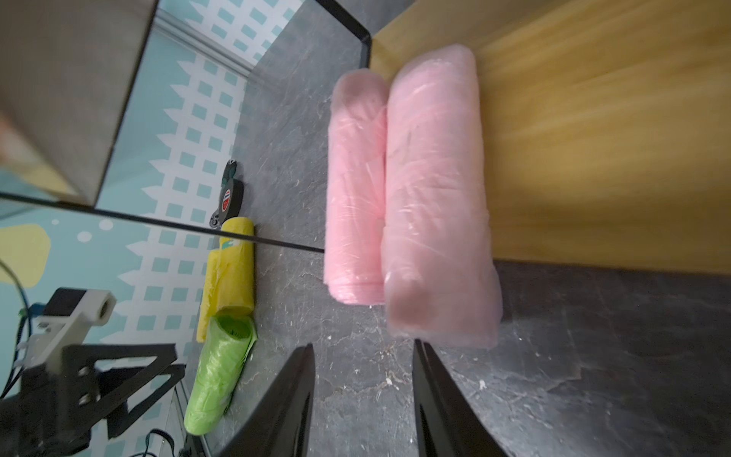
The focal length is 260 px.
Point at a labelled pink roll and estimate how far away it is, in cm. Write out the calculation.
Location: (356, 130)
Opposite edges: (353, 304), (358, 70)
Apparent size = √((358 − 353)² + (304 − 70)²) = 234 px
True size ≈ 14.4 cm
Depth = focal length × true size ÷ apparent size = 260 × 14.4 ÷ 234 = 16.0 cm
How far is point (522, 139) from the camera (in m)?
0.131
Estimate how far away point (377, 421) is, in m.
0.175
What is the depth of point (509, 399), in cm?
12.3
